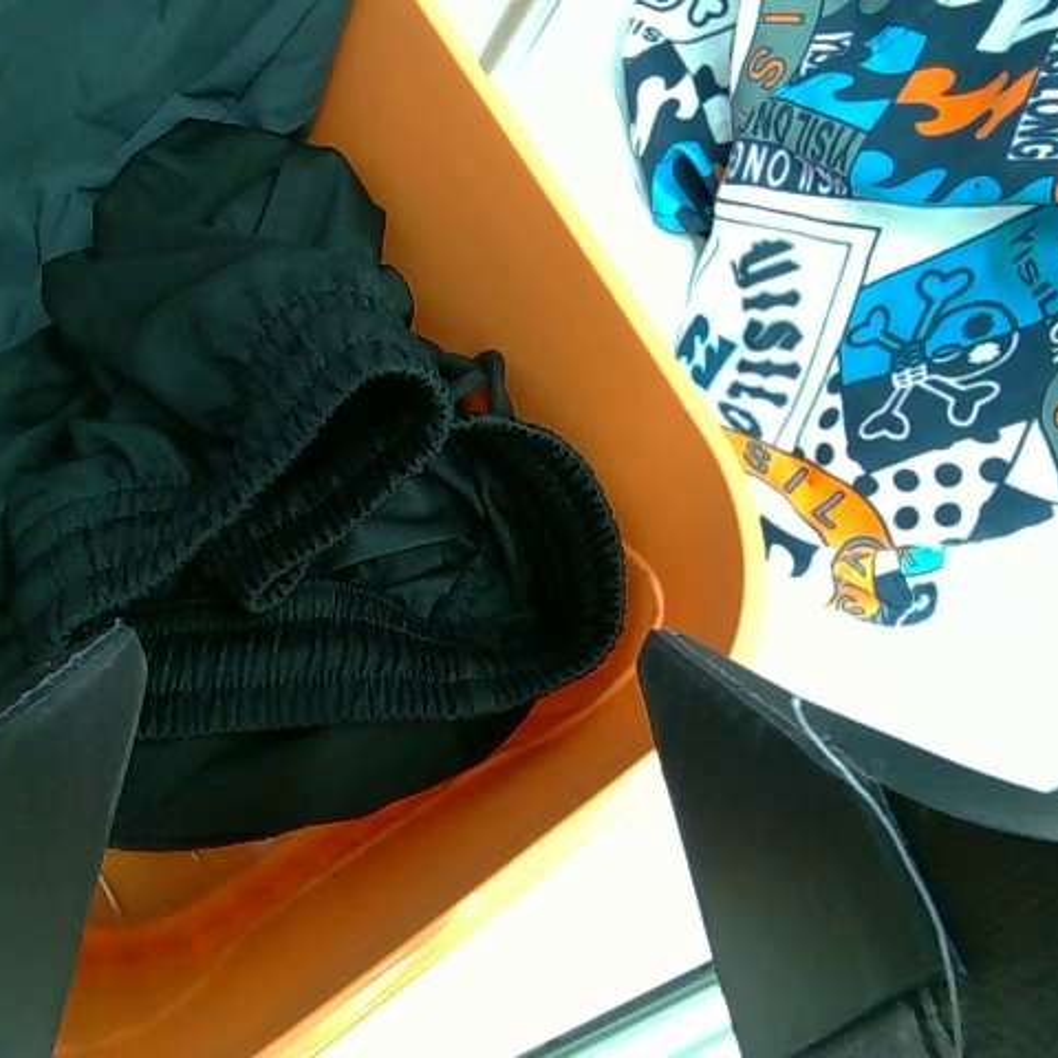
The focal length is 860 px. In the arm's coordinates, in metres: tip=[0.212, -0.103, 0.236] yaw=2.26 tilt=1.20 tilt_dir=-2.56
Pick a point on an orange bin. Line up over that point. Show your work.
Orange bin: at (254, 948)
Spot straight below the gripper: (293, 715)
Gap right in the picture ≈ -0.002 m
Gap up in the picture ≈ -0.064 m
Picture right, in the arm's axes = (cos(yaw), sin(yaw)) = (cos(2.26), sin(2.26)) = (-0.636, 0.772)
Picture up, in the arm's axes = (-sin(yaw), cos(yaw)) = (-0.772, -0.636)
Move = gap right × picture right + gap up × picture up = -0.002 × (-0.636, 0.772) + (-0.064) × (-0.772, -0.636) = (0.051, 0.039) m
New position = tip + move = (0.212, -0.103) + (0.051, 0.039) = (0.263, -0.064) m
Length of the move = √(0.051² + 0.039²) = 0.064 m
Lined up before the move (within 0.02 m)? 0.064 ≥ 0.02, so no
